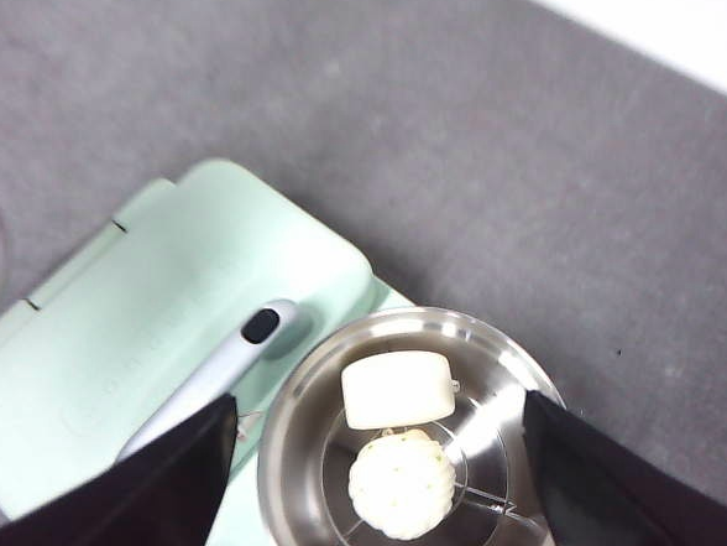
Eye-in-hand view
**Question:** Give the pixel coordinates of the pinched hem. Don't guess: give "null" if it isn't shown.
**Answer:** null

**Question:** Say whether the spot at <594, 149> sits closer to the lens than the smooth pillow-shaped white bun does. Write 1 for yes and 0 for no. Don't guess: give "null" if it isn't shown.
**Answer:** 0

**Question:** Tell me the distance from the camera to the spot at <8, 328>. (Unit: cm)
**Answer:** ~37.2 centimetres.

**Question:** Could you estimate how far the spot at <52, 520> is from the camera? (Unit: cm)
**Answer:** ~7.6 centimetres.

